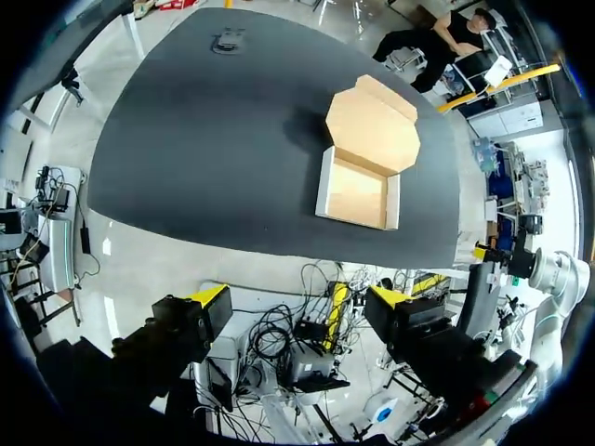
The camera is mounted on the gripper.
pixel [411, 158] distance from lens ... 41.7 centimetres
pixel [271, 159] camera range ... 36.4 centimetres
depth to pixel [165, 85] ... 28.1 centimetres
pixel [346, 374] depth from viewpoint ... 132.7 centimetres
distance camera to pixel [307, 190] ... 38.8 centimetres
pixel [273, 72] / pixel [411, 158] distance ... 39.4 centimetres
pixel [412, 102] camera range ... 54.7 centimetres
pixel [273, 72] depth ... 36.8 centimetres
